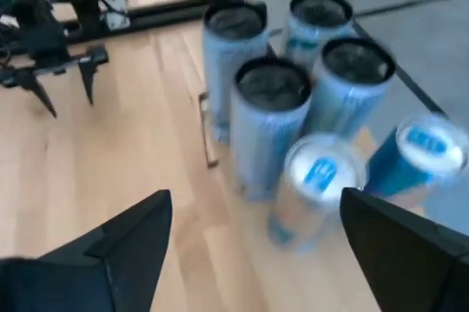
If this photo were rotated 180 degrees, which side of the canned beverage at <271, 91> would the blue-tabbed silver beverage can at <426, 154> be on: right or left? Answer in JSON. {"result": "left"}
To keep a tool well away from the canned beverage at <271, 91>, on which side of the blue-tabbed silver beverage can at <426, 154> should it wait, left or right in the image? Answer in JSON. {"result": "right"}
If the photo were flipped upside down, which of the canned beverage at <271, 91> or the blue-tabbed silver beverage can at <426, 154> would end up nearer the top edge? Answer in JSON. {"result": "the blue-tabbed silver beverage can"}
